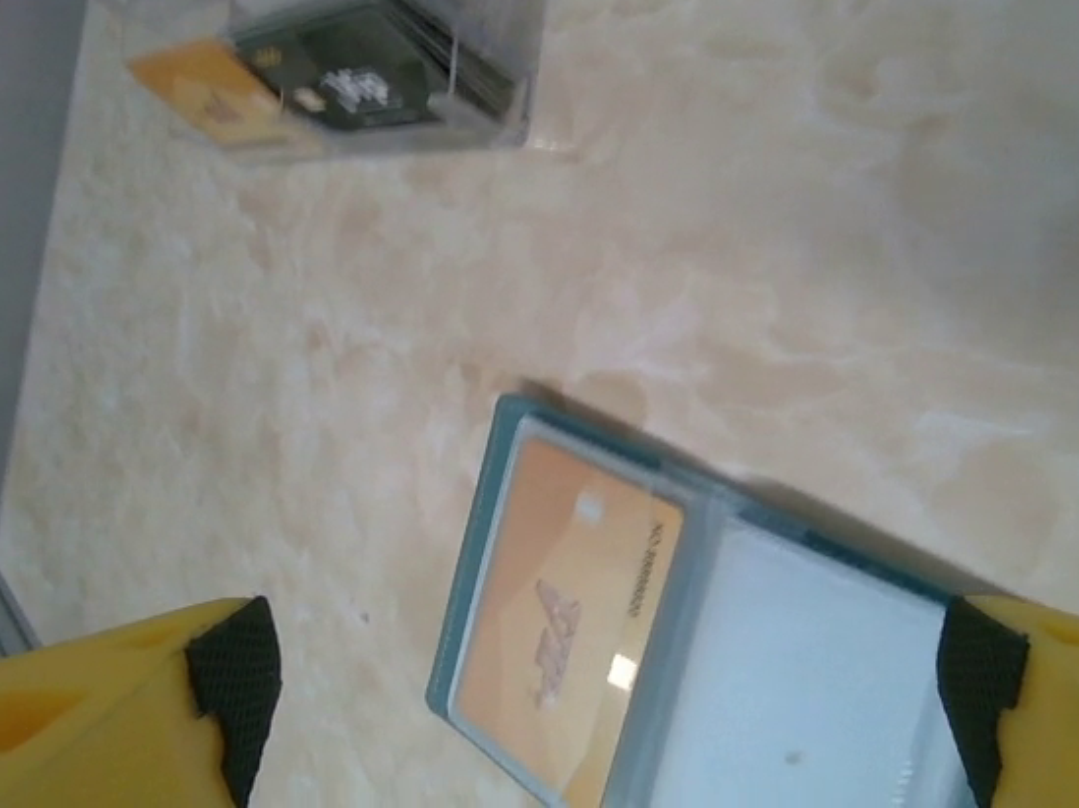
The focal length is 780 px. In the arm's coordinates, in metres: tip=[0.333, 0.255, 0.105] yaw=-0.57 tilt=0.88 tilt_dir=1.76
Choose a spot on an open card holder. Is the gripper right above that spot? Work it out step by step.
Open card holder: pixel (822, 671)
Where the gripper would land: (880, 556)
Gap right in the image ≈ -0.012 m
Gap up in the image ≈ -0.024 m
Image right, in the arm's axes = (cos(yaw), sin(yaw)) = (cos(-0.57), sin(-0.57)) = (0.842, -0.540)
Image up, in the arm's axes = (-sin(yaw), cos(yaw)) = (0.540, 0.842)
Move = gap right * image right + gap up * image up = -0.012 * (0.842, -0.540) + (-0.024) * (0.540, 0.842) = (-0.023, -0.014) m
Target = tip + move = (0.333, 0.255) + (-0.023, -0.014) = (0.310, 0.241) m
Distance to move = sqrt((-0.023)^2 + (-0.014)^2) = 0.027 m
Lined up (within 0.02 m)? 0.027 >= 0.02, so no
